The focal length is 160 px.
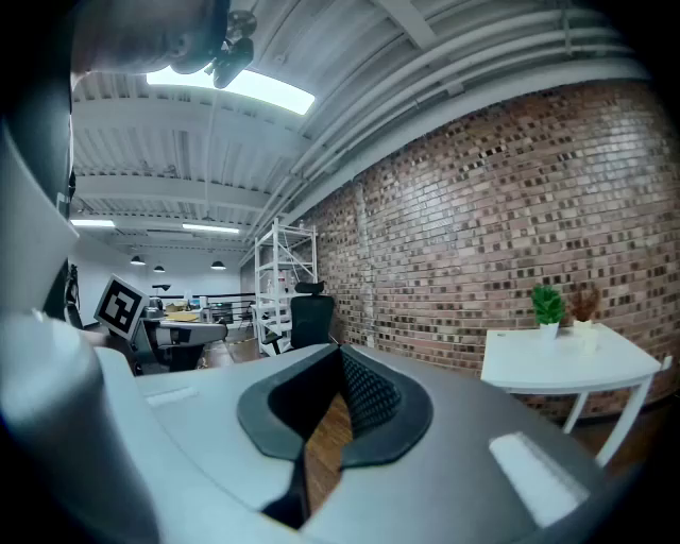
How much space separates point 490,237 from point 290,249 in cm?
263.6

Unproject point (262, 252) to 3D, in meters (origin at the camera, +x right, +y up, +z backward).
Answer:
(-1.535, 0.314, -3.017)

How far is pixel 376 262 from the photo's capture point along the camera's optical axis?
4.890 ft

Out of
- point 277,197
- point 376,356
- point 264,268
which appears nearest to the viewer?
point 376,356

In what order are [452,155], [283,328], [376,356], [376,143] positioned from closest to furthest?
[376,356]
[452,155]
[376,143]
[283,328]

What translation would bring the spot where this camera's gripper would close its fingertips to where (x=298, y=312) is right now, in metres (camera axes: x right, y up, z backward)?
(-0.435, -0.413, -1.514)

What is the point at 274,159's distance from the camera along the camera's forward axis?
1986 mm

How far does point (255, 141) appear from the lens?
142.0 cm

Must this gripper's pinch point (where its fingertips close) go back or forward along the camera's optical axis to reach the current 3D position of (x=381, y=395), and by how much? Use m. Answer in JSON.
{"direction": "back", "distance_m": 0.042}

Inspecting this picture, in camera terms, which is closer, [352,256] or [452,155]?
[452,155]

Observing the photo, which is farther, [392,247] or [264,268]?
[264,268]

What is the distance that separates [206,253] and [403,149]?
4.744 meters

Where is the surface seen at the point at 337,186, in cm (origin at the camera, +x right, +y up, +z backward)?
(-3.9, 101.9, -188.9)

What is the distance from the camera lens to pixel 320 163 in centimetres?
165.4

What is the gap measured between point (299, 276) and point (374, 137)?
2.066 metres

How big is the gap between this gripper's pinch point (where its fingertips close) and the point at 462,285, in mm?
1198

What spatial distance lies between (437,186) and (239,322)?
4282 mm

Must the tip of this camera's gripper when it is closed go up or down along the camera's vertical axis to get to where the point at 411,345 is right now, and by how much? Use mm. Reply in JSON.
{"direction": "down", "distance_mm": 596}

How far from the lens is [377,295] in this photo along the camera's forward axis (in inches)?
58.21

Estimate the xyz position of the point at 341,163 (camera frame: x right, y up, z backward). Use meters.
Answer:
(0.014, 1.329, -1.836)

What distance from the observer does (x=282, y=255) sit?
2.273 metres

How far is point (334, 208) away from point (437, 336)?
5.678 feet

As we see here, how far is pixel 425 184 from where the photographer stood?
1123mm

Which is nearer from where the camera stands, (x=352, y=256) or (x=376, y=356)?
(x=376, y=356)

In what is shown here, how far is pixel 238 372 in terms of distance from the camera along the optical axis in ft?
0.208

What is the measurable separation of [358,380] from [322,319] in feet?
5.064

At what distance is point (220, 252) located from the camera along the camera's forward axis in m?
3.719
